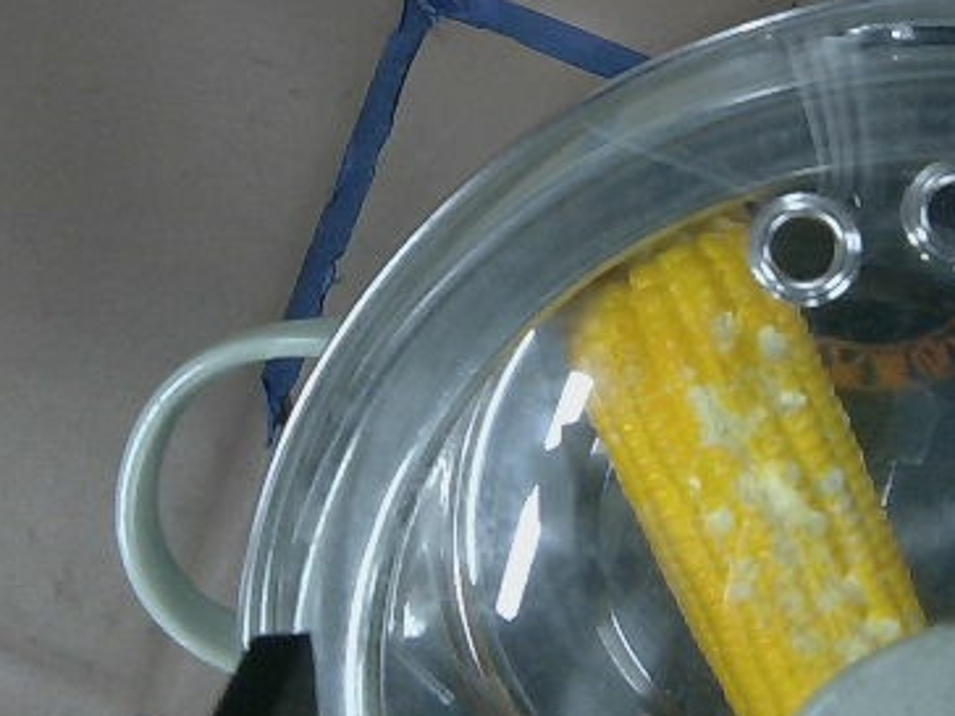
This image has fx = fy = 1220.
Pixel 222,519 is 0.000 metres above the table.
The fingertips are 0.185 metres off the table.
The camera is 0.335 metres above the table.
